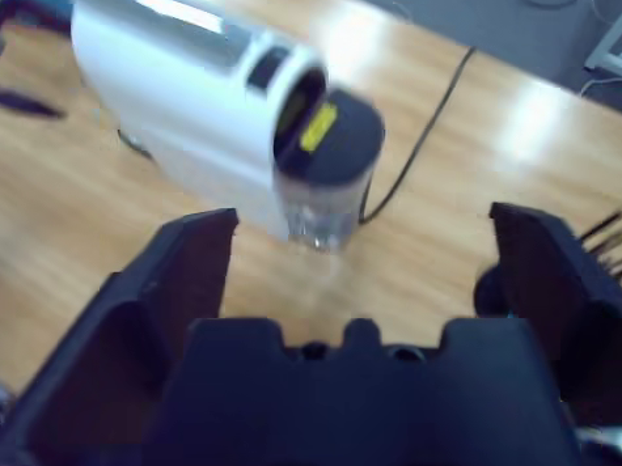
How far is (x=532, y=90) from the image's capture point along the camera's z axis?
1.817ft

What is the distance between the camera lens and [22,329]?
456 mm

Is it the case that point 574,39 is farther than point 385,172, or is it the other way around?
point 574,39

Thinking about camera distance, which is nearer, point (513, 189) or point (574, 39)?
point (513, 189)

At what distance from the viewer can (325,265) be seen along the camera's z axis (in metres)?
0.468

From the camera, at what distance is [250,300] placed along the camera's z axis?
0.456 m

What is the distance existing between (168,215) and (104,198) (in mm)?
83

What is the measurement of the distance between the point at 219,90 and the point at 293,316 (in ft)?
0.827

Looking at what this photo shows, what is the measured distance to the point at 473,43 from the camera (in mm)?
1599

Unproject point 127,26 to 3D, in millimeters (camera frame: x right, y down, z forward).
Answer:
(-141, -160, 319)

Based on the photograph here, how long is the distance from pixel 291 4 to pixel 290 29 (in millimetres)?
55

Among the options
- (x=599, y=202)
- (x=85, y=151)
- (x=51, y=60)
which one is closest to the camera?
(x=599, y=202)

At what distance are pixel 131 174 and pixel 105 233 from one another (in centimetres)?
8.2

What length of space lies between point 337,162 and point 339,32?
38.4cm

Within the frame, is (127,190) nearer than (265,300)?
No

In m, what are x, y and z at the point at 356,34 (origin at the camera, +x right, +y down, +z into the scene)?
(0.072, -0.312, 0.605)

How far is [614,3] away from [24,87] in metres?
2.334

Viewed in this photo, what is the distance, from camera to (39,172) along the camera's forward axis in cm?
53.0

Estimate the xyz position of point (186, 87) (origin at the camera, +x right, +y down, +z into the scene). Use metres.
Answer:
(-0.095, -0.113, 0.314)

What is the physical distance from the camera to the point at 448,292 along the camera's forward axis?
0.448 m

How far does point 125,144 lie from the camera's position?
54.2 cm

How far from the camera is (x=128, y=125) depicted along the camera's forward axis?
419 mm

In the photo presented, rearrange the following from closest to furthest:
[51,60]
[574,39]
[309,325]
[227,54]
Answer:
1. [227,54]
2. [309,325]
3. [51,60]
4. [574,39]
